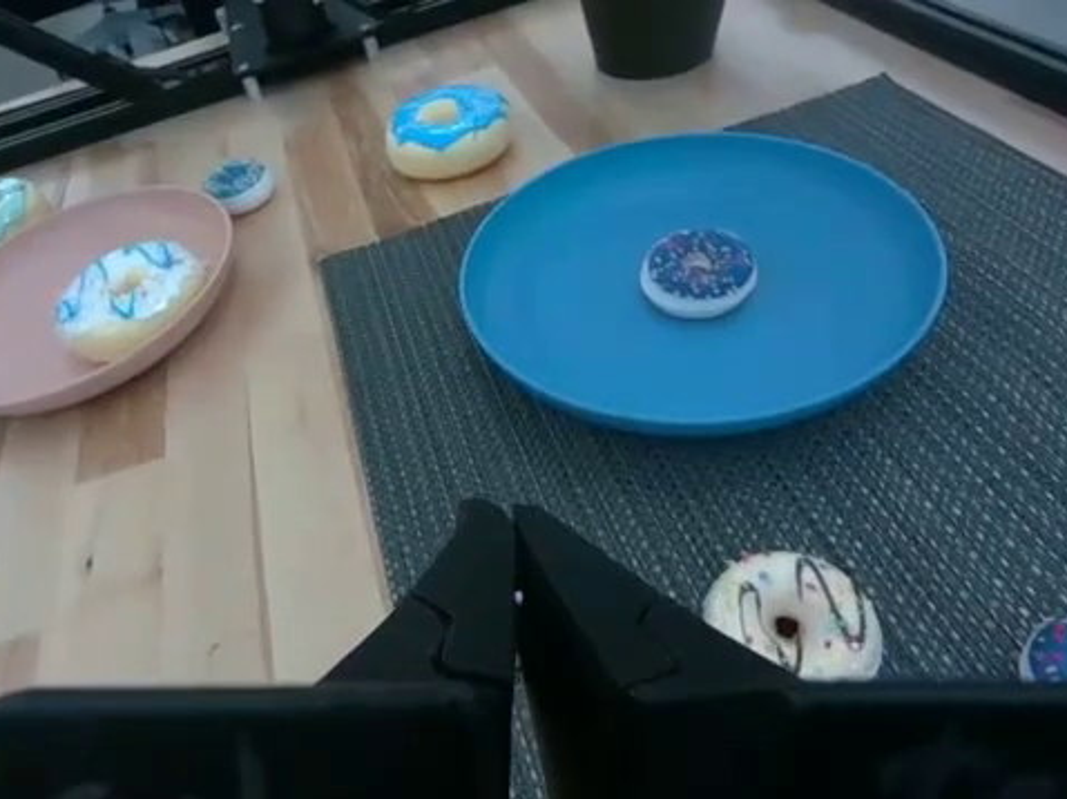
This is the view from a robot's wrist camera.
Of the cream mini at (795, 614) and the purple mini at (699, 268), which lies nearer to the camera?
the cream mini
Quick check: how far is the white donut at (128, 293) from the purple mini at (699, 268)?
around 11.0 in
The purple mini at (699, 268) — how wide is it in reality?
around 1.9 in
